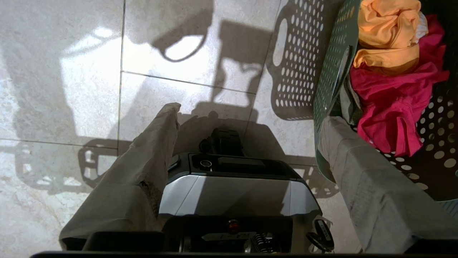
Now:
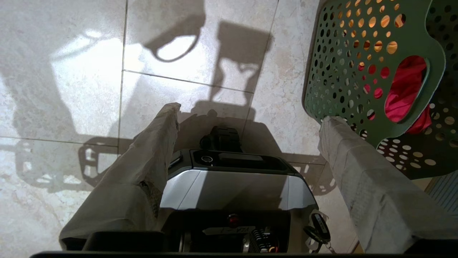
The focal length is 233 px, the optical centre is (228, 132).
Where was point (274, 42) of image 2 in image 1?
[277, 41]
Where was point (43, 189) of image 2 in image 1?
[43, 191]
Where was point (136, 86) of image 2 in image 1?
[135, 87]
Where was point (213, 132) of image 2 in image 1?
[213, 134]
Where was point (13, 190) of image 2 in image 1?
[13, 192]
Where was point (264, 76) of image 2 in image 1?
[267, 77]
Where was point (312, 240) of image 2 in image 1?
[315, 247]
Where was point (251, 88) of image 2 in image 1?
[253, 89]
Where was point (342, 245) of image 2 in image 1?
[347, 248]
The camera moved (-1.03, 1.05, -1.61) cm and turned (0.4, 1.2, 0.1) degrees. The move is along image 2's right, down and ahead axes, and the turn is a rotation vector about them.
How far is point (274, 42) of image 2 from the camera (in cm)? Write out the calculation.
Same point in image 1: (277, 41)
Lens distortion: small
Without the rotation = (277, 41) rotated by (-0.4, -1.2, -0.1) degrees = (272, 43)
Disparity in x = 272 − 274 = -2 px, too small to triangulate
Estimated depth ≈ 65.1 cm
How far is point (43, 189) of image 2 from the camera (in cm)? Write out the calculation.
Same point in image 1: (43, 191)
Lens distortion: small
Without the rotation = (43, 191) rotated by (-0.4, -1.2, -0.1) degrees = (35, 194)
Disparity in x = 35 − 43 = -8 px, too small to triangulate
Estimated depth ≈ 64.1 cm
